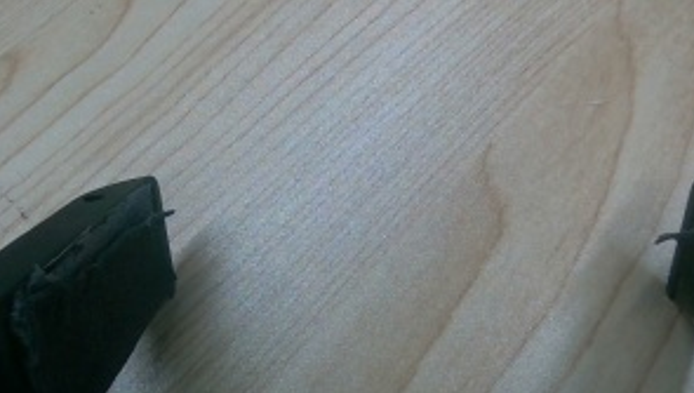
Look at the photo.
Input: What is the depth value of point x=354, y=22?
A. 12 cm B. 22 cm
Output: A. 12 cm
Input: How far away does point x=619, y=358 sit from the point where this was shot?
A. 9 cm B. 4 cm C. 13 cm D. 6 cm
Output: A. 9 cm
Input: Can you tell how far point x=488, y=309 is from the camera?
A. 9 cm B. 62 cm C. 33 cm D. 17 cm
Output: A. 9 cm
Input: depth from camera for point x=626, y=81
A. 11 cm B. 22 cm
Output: A. 11 cm
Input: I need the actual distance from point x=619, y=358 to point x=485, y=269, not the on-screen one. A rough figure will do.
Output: 3 cm
